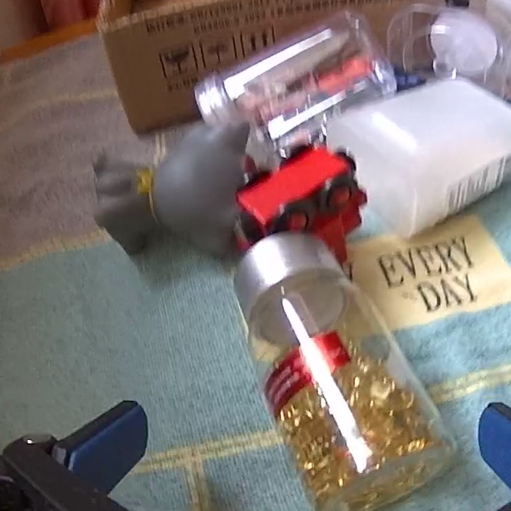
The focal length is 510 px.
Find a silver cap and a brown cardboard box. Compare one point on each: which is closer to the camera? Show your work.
Silver cap: pixel (279, 257), depth ≈ 17.8 cm
Brown cardboard box: pixel (188, 7), depth ≈ 24.4 cm
Comparison: 17.8 < 24.4
Closer to the camera: silver cap
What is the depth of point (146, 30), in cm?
24.6
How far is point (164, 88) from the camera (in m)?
0.278
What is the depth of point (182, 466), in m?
0.168
